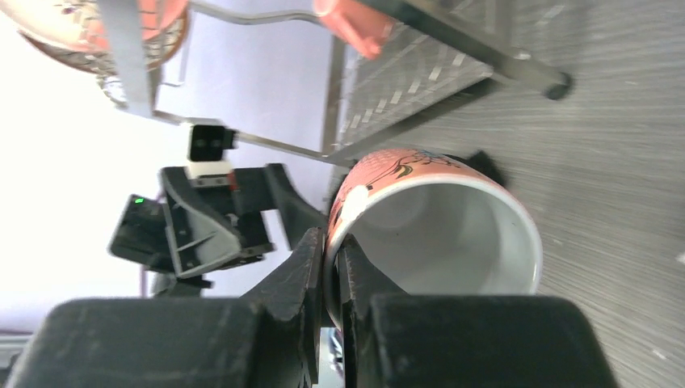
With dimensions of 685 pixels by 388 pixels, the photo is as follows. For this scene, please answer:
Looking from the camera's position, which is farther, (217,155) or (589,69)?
(217,155)

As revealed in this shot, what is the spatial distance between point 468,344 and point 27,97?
2.625 feet

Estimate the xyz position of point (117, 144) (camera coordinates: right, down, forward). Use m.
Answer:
(-0.416, -0.102, 0.653)

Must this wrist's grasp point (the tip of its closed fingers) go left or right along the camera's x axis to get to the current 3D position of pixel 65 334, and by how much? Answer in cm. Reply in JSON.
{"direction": "left", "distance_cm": 2.2}

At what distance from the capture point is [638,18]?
26.0cm

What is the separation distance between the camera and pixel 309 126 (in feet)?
2.583

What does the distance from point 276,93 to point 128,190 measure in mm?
354

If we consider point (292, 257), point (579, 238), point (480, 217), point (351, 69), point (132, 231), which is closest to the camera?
point (292, 257)

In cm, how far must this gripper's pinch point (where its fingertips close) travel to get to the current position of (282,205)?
22.4

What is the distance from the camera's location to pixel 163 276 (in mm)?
409

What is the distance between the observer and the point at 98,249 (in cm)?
68.2

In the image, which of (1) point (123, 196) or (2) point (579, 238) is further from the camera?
(1) point (123, 196)

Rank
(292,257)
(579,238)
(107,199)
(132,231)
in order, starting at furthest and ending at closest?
(107,199)
(132,231)
(579,238)
(292,257)

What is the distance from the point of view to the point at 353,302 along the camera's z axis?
74 millimetres

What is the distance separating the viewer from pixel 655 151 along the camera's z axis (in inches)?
9.34

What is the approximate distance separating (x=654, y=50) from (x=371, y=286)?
0.299 metres

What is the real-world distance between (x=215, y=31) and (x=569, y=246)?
680mm

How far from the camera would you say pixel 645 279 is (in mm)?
231

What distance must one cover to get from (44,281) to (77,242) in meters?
0.094

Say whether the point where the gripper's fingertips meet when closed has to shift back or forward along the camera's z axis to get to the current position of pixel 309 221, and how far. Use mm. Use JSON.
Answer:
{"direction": "forward", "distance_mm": 184}

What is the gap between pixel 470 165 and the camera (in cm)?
37.3

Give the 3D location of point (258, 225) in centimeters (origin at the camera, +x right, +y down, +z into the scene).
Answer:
(-8.4, 2.9, 37.1)

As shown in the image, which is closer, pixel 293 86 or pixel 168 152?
pixel 168 152

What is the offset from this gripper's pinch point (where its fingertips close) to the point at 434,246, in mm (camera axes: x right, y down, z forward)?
(49, 5, 18)

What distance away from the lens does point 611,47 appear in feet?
0.897

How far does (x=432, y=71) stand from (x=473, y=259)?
0.310 metres

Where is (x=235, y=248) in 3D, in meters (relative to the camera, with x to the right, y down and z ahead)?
(-0.077, 0.038, 0.262)
